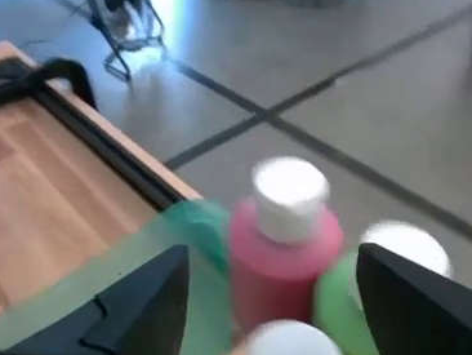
L/R offset to the white cap at column 289, row 182 from the tips in meters?
0.007 meters to the right
how far forward must the claw go to be level with the green bottle at column 338, row 305
Give it in meters.
0.031 meters
Check the distance from my fingertips to the pink bottle at column 286, row 231. Give it in meters.
0.050 meters
side-to-side offset of the green bottle at column 338, row 305 from fingertips
Give it in meters.
0.024 meters to the right
